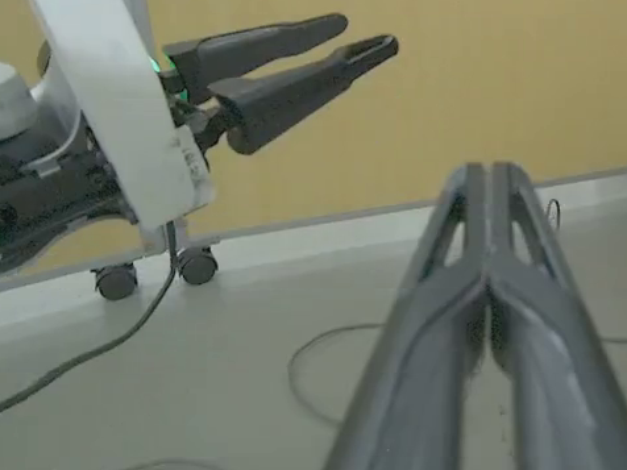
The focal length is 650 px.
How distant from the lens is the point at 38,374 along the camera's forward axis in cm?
101.8

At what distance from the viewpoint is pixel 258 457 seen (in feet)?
2.703

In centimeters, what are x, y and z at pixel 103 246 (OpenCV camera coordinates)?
(-31.8, 1.4, 112.5)

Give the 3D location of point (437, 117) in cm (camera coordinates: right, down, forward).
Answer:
(20.9, -20.0, 109.0)

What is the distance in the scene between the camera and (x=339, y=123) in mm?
1064

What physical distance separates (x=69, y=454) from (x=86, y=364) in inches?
6.78

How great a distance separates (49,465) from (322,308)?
0.391 m

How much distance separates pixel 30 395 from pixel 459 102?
74.9cm

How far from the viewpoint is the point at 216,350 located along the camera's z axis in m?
1.003

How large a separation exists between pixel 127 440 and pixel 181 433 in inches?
2.54

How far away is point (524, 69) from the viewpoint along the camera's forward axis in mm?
1075

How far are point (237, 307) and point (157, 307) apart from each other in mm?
124

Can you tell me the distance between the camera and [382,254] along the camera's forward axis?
1.169 metres

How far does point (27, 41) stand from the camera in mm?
945

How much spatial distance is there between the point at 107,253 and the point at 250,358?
0.313 m

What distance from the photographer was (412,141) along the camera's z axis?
43.55 inches

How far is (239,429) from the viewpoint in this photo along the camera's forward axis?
86.6cm

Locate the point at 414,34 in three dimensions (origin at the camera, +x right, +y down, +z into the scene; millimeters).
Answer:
(156, -320, 1008)
